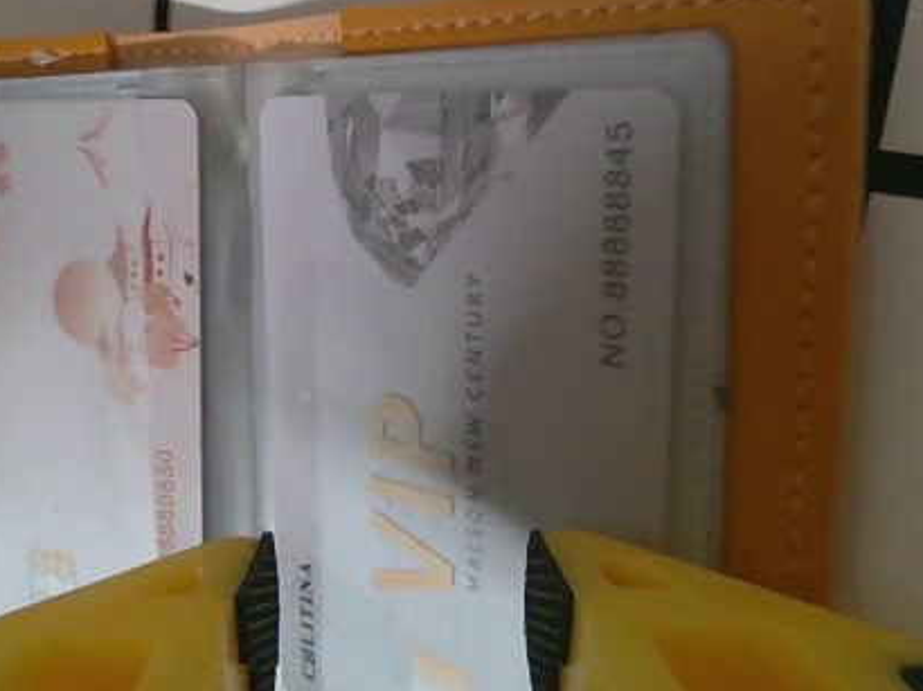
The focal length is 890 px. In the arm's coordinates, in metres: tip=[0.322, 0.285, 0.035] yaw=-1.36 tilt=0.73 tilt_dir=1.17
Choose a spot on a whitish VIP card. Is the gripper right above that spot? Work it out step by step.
Whitish VIP card: at (469, 248)
Where the gripper would land: (467, 540)
Gap right in the image ≈ 0.003 m
Gap up in the image ≈ 0.034 m
Image right, in the arm's axes = (cos(yaw), sin(yaw)) = (cos(-1.36), sin(-1.36)) = (0.209, -0.978)
Image up, in the arm's axes = (-sin(yaw), cos(yaw)) = (0.978, 0.209)
Move = gap right · image right + gap up · image up = 0.003 · (0.209, -0.978) + 0.034 · (0.978, 0.209) = (0.034, 0.004) m
Goal = tip + move = (0.322, 0.285) + (0.034, 0.004) = (0.356, 0.289) m
Distance to move = √(0.034² + 0.004²) = 0.034 m
Lined up (within 0.02 m)? 0.034 ≥ 0.02, so no
